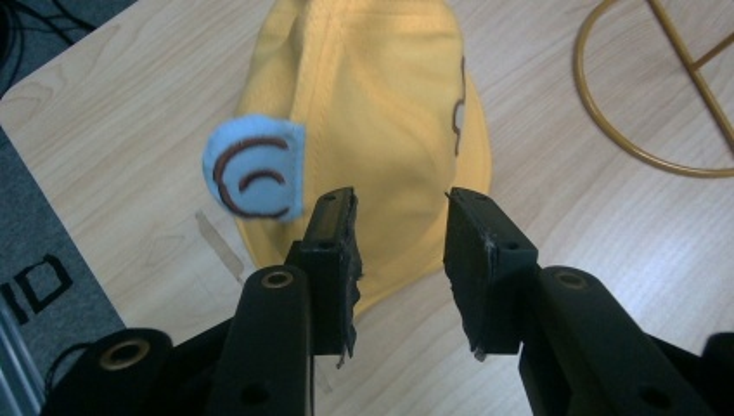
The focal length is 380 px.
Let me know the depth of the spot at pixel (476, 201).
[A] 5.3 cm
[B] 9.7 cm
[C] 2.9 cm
B
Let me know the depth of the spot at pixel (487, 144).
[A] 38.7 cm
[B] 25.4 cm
B
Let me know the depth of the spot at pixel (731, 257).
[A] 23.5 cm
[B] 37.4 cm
A
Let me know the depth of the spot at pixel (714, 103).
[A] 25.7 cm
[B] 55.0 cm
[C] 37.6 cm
A
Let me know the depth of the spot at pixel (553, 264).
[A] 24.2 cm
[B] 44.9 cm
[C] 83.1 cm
A
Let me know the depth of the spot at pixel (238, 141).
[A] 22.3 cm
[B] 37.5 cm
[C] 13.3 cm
C
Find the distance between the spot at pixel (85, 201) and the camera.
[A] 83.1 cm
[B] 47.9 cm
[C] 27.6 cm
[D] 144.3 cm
C
